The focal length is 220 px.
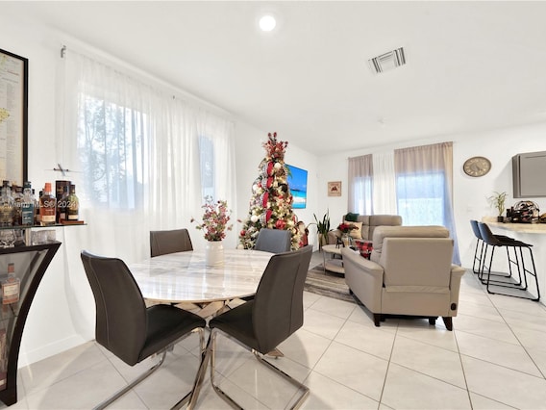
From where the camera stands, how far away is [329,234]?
195 inches

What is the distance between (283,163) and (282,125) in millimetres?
943

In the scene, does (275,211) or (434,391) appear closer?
(434,391)

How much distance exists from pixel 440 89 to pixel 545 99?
1622 millimetres

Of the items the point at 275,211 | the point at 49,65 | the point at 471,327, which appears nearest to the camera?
the point at 49,65

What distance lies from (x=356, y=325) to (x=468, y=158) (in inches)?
173

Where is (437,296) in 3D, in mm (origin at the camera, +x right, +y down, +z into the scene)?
(1552, 871, 2221)

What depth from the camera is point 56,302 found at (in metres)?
1.72

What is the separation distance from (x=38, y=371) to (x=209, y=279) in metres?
1.47

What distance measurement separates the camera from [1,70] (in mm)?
1485

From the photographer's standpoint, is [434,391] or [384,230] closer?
[434,391]

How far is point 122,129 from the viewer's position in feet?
6.98

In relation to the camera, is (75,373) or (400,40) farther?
(400,40)

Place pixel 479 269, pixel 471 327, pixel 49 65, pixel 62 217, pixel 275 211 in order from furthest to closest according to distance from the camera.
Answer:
pixel 479 269 > pixel 275 211 > pixel 471 327 > pixel 49 65 > pixel 62 217

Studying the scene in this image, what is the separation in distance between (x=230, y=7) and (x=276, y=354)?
8.55ft

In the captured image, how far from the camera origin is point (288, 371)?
161cm

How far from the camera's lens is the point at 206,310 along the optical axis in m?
2.59

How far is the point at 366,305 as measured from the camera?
239 centimetres

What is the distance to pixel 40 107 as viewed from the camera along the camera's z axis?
65.8 inches

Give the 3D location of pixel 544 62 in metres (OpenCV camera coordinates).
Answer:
(2.66, -1.41, 2.37)

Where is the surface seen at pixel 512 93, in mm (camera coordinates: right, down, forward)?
(3037, -1418, 3037)

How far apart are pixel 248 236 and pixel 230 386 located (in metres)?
2.06

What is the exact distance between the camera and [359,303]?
2804mm
